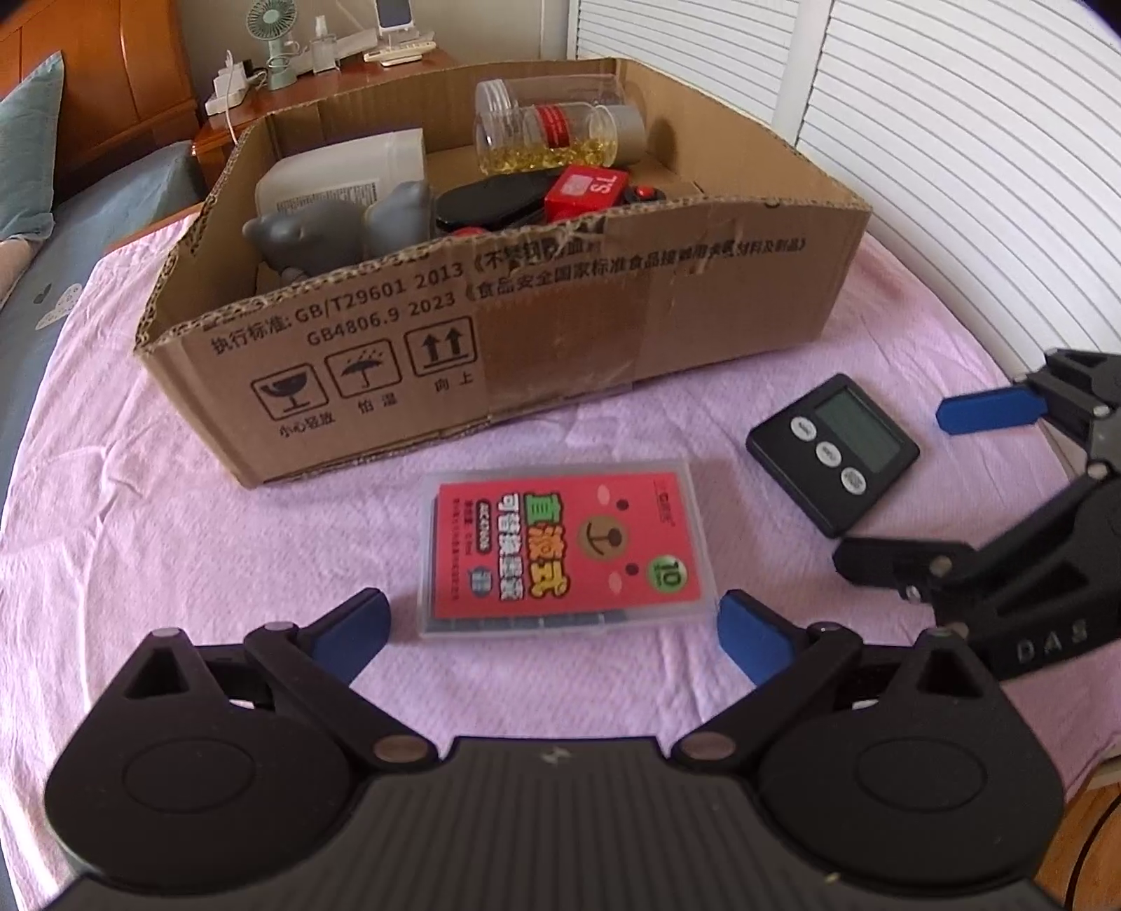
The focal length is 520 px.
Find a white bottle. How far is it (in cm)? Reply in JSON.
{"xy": [359, 172], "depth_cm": 19.5}
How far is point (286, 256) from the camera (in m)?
0.161
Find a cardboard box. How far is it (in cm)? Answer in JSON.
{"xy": [449, 336], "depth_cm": 14.5}
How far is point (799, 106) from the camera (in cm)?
46.1
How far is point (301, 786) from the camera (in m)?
0.048
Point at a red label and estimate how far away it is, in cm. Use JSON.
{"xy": [566, 542], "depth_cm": 15.3}
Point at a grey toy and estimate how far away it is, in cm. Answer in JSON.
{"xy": [317, 238], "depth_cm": 16.0}
